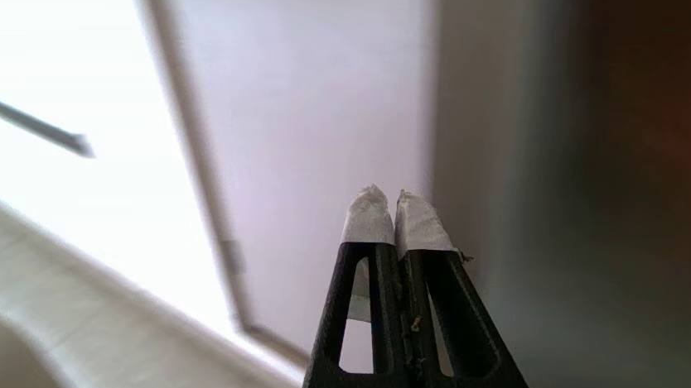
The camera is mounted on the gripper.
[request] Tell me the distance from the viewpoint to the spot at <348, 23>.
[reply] About 722 millimeters.
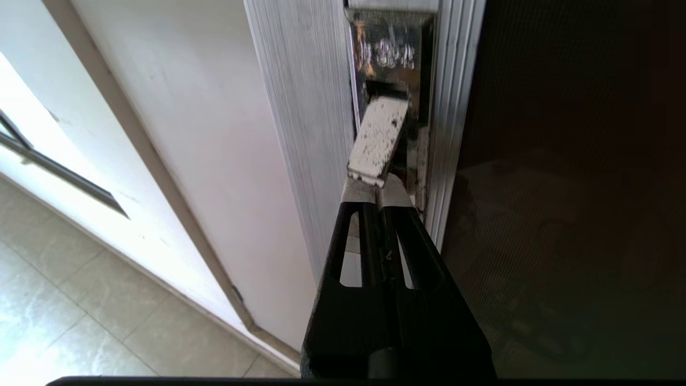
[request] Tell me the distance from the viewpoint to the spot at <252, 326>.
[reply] About 1392 millimeters.
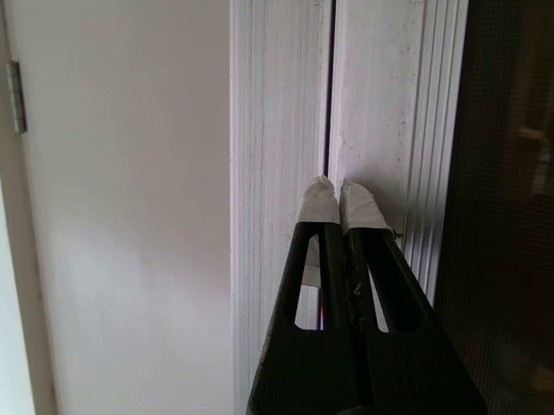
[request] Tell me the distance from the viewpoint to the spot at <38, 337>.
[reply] About 781 millimeters.
